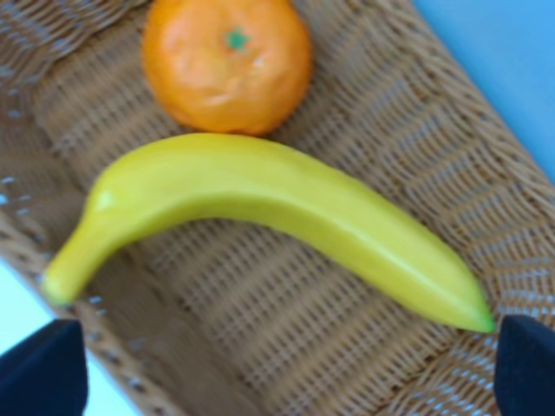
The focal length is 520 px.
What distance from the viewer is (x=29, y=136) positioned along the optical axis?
0.250 metres

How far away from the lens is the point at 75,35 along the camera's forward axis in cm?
25.2

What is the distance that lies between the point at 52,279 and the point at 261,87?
4.48 inches

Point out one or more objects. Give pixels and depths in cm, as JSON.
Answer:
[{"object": "banana", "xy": [277, 209], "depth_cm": 23.1}]

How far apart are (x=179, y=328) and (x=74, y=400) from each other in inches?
5.77

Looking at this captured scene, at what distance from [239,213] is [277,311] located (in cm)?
7.1

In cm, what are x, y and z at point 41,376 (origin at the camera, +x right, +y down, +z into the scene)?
(-4.2, 2.9, 9.4)

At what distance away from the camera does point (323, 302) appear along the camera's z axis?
28.6 cm

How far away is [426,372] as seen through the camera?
0.290 metres

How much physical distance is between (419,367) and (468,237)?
0.254ft

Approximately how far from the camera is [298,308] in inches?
11.15

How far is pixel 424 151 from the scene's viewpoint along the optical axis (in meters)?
0.269

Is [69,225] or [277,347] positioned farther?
[277,347]

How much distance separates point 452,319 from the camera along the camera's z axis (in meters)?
0.249

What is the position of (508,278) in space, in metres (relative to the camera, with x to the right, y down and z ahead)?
(0.123, 0.035, 0.281)

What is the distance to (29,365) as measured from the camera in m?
0.091

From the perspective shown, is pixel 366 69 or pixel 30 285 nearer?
pixel 30 285

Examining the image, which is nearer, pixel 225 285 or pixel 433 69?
pixel 433 69
